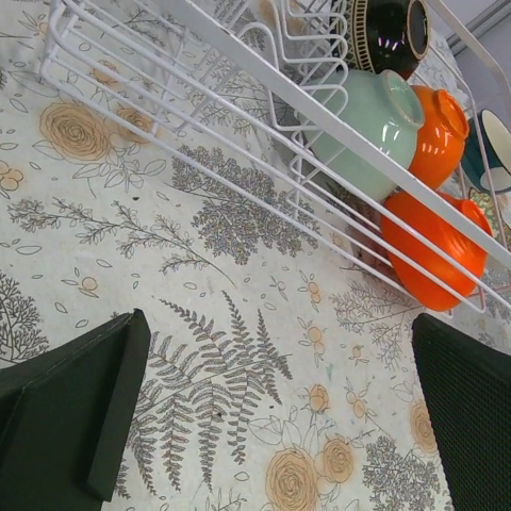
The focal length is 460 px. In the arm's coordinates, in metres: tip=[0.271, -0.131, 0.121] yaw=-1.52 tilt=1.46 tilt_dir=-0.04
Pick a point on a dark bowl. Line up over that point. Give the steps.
Dark bowl: at (389, 27)
Spot straight below the gripper: (132, 392)
Gap right in the image ≈ 0.128 m
Gap up in the image ≈ 0.315 m
Image right, in the arm's axes = (cos(yaw), sin(yaw)) = (cos(-1.52), sin(-1.52)) = (0.051, -0.999)
Image up, in the arm's axes = (-sin(yaw), cos(yaw)) = (0.999, 0.051)
Move = gap right * image right + gap up * image up = 0.128 * (0.051, -0.999) + 0.315 * (0.999, 0.051) = (0.321, -0.112) m
Target = tip + move = (0.271, -0.131) + (0.321, -0.112) = (0.592, -0.243) m
Distance to move = sqrt(0.321^2 + (-0.112)^2) = 0.340 m
Already lined up (within 0.02 m)? 0.340 >= 0.02, so no
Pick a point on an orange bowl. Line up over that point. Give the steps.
Orange bowl: at (458, 279)
Spot straight below the gripper: (132, 392)
Gap right in the image ≈ 0.230 m
Gap up in the image ≈ 0.120 m
Image right, in the arm's axes = (cos(yaw), sin(yaw)) = (cos(-1.52), sin(-1.52)) = (0.051, -0.999)
Image up, in the arm's axes = (-sin(yaw), cos(yaw)) = (0.999, 0.051)
Move = gap right * image right + gap up * image up = 0.230 * (0.051, -0.999) + 0.120 * (0.999, 0.051) = (0.132, -0.224) m
Target = tip + move = (0.271, -0.131) + (0.132, -0.224) = (0.403, -0.355) m
Distance to move = sqrt(0.132^2 + (-0.224)^2) = 0.260 m
Already lined up (within 0.02 m)? 0.260 >= 0.02, so no
